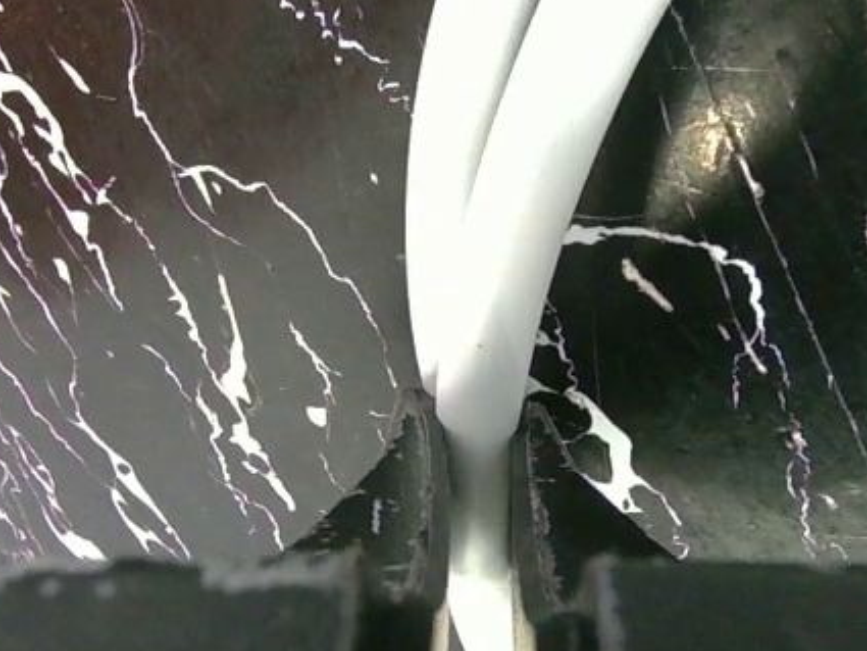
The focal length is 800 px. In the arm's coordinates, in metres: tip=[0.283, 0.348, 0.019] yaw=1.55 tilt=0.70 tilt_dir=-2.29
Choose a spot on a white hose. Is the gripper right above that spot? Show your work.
White hose: at (521, 107)
Where the gripper would land: (510, 405)
Gap right in the image ≈ 0.016 m
Gap up in the image ≈ 0.061 m
Image right, in the arm's axes = (cos(yaw), sin(yaw)) = (cos(1.55), sin(1.55)) = (0.021, 1.000)
Image up, in the arm's axes = (-sin(yaw), cos(yaw)) = (-1.000, 0.021)
Move = gap right · image right + gap up · image up = 0.016 · (0.021, 1.000) + 0.061 · (-1.000, 0.021) = (-0.061, 0.017) m
Goal = tip + move = (0.283, 0.348) + (-0.061, 0.017) = (0.222, 0.365) m
Distance to move = √((-0.061)² + 0.017²) = 0.063 m
Lined up (within 0.02 m)? 0.063 ≥ 0.02, so no
